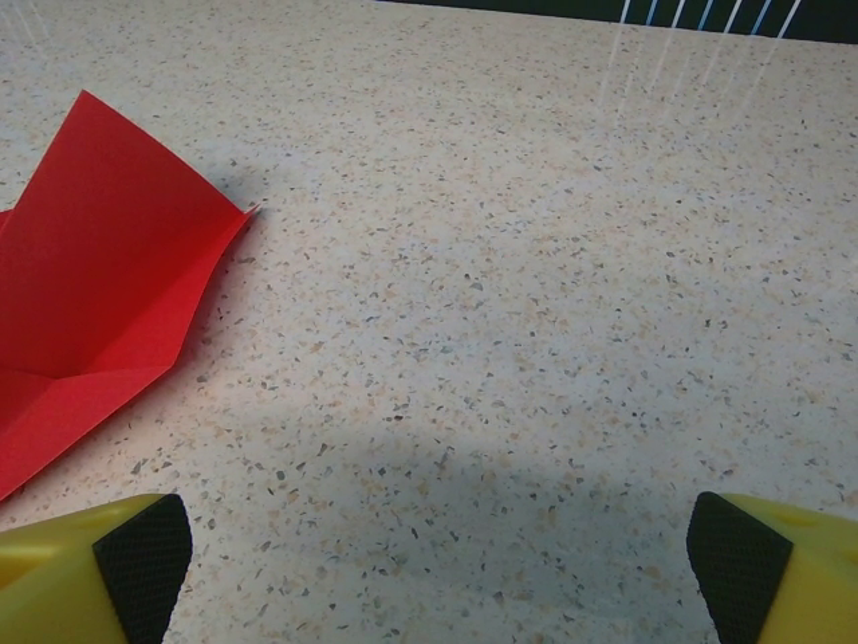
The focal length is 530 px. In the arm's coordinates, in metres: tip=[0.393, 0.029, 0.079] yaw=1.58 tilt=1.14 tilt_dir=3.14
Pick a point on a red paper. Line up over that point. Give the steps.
Red paper: pixel (114, 238)
Spot straight below the gripper: (432, 608)
Error right in the picture ≈ -0.123 m
Error up in the picture ≈ 0.121 m
Picture right, in the arm's axes = (cos(yaw), sin(yaw)) = (cos(1.58), sin(1.58)) = (-0.009, 1.000)
Picture up, in the arm's axes = (-sin(yaw), cos(yaw)) = (-1.000, -0.009)
Move = error right × picture right + error up × picture up = -0.123 × (-0.009, 1.000) + 0.121 × (-1.000, -0.009) = (-0.120, -0.124) m
Target = tip + move = (0.393, 0.029) + (-0.120, -0.124) = (0.273, -0.095) m
Distance to move = √((-0.120)² + (-0.124)²) = 0.173 m
Lined up to begin with (within 0.02 m)? 0.173 ≥ 0.02, so no
